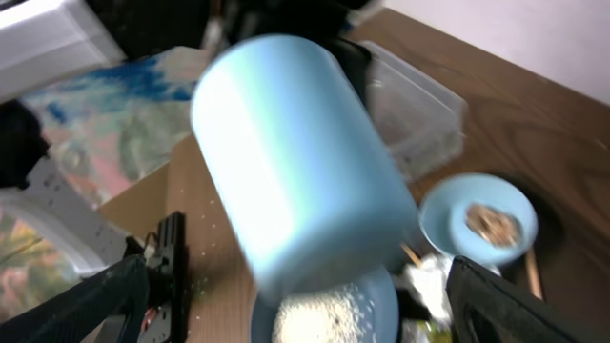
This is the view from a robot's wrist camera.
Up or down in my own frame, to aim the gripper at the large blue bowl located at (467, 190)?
down

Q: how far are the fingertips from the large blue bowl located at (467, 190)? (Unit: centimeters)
about 37.8 centimeters

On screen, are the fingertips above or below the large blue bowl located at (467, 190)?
below

